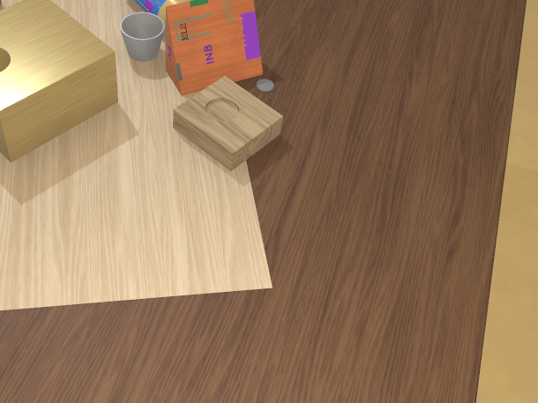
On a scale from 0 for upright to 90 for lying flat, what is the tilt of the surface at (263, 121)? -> 90 degrees.
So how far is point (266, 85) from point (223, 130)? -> 5 inches.
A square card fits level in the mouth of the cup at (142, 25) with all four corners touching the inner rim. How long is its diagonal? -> 2 inches.
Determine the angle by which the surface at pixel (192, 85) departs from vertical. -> 28 degrees.
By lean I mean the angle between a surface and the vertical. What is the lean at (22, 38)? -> 90 degrees.
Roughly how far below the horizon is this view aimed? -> 51 degrees.
